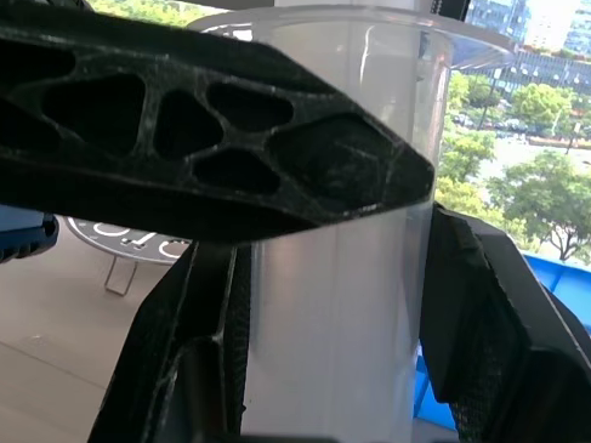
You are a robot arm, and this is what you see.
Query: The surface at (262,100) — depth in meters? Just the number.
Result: 0.059
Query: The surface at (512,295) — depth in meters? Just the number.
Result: 0.065
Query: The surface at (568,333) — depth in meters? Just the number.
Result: 0.062
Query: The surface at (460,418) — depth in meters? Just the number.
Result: 0.075
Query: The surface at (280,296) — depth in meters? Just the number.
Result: 0.088
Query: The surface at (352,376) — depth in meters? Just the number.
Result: 0.090
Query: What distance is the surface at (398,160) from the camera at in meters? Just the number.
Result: 0.063
